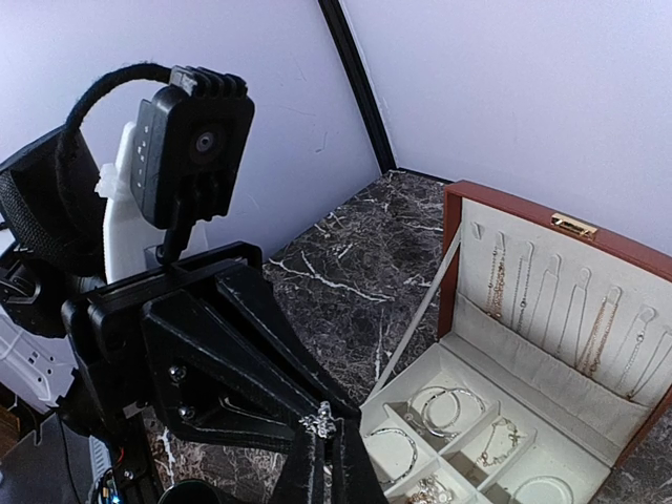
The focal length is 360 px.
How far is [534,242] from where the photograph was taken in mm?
240

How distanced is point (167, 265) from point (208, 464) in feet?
1.238

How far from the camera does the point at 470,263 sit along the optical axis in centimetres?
31.1

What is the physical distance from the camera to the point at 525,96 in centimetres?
44.8

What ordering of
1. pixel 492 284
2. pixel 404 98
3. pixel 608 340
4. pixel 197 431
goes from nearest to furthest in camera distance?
1. pixel 197 431
2. pixel 608 340
3. pixel 492 284
4. pixel 404 98

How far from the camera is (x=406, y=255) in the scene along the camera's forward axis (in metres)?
0.569

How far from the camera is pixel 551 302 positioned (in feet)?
0.793

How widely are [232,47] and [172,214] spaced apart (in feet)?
1.953

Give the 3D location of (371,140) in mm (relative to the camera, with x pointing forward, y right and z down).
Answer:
(816, 106, -265)

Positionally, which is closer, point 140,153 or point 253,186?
point 140,153

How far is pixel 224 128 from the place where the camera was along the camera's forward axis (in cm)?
10.9

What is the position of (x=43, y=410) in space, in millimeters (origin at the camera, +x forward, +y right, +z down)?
(567, -619, 345)

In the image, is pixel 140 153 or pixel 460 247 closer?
pixel 140 153

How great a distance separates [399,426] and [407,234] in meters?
0.339

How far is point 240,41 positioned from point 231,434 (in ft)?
2.157

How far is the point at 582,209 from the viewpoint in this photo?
47.2 cm

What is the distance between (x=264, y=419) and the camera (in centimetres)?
12.4

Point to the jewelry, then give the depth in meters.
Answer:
(442,405), 0.357 meters
